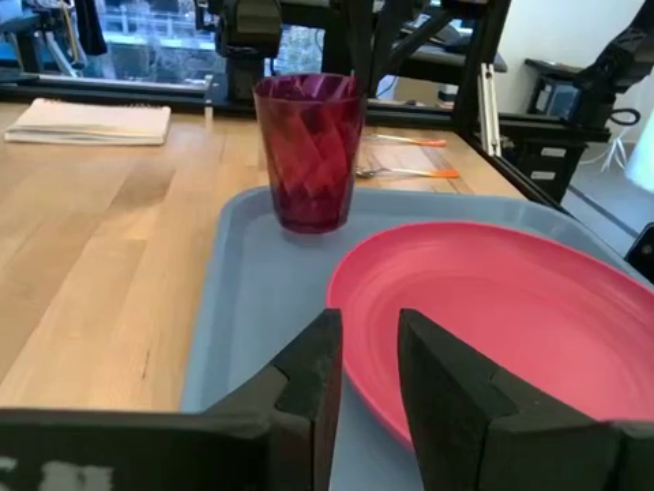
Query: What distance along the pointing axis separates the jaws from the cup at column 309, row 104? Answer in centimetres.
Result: Roughly 22.9cm.
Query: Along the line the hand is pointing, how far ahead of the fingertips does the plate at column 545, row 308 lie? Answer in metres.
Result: Around 0.207m to go.
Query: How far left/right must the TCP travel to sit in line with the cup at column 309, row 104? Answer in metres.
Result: Looks like 0.023m to the left.
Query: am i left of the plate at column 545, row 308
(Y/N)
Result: Y.
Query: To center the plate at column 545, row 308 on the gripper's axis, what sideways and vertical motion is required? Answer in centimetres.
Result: It's 15.8cm to the right and 10.3cm down.
